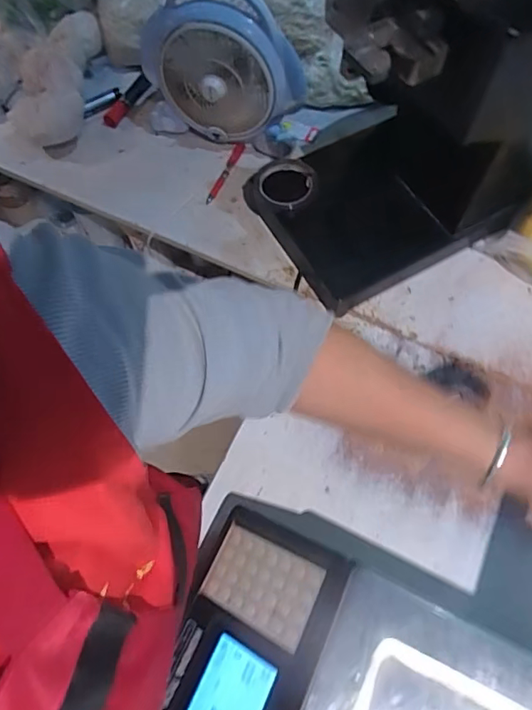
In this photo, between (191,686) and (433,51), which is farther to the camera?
(191,686)

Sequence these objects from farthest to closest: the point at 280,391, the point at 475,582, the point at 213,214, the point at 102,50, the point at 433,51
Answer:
the point at 102,50, the point at 213,214, the point at 475,582, the point at 433,51, the point at 280,391

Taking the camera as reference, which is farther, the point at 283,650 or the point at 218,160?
the point at 218,160

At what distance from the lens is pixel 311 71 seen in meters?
0.875

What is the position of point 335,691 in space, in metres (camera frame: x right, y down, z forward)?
(0.057, 0.271, 0.450)

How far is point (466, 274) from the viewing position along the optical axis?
2.465ft

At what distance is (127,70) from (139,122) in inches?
5.35

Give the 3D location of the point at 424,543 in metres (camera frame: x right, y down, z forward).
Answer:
(0.187, 0.217, 0.629)

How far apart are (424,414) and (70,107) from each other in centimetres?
76.9

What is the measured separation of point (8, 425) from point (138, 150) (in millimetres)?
830

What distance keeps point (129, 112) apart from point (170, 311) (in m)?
0.762

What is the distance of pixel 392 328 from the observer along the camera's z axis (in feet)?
2.386

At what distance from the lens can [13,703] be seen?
0.705 ft

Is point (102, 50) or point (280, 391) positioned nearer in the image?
point (280, 391)

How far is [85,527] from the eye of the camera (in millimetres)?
214

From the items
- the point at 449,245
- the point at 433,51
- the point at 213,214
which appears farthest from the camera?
the point at 213,214

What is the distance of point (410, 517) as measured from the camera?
0.639m

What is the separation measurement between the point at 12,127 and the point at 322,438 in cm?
74.7

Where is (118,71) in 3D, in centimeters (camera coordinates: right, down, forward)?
(-28.7, -55.4, 94.7)

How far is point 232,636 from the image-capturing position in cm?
52.7

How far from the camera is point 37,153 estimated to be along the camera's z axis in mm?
872

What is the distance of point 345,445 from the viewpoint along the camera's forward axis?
0.671m

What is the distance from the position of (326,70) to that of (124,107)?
366 millimetres
